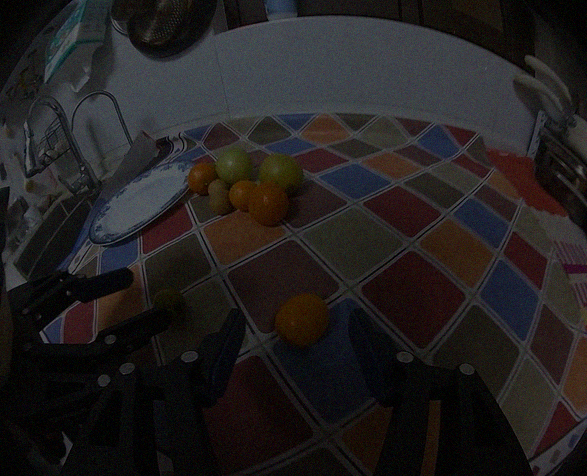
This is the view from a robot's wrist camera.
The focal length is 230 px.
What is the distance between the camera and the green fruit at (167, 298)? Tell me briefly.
Somewhere near 149 millimeters.

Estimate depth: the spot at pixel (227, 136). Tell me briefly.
About 417 millimeters.

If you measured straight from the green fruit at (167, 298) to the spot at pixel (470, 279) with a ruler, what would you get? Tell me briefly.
253 millimeters

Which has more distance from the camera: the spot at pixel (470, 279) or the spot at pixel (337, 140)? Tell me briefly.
The spot at pixel (337, 140) is the farther one.

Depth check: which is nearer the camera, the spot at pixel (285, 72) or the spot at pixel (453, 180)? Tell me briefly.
Pretty sure it's the spot at pixel (453, 180).

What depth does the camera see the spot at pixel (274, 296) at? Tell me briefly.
Roughly 171 millimeters.

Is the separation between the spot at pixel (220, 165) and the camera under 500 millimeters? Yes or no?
Yes.

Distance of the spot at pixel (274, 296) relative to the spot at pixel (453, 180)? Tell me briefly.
~297 millimeters

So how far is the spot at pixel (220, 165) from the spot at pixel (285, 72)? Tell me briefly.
About 255 millimeters apart.

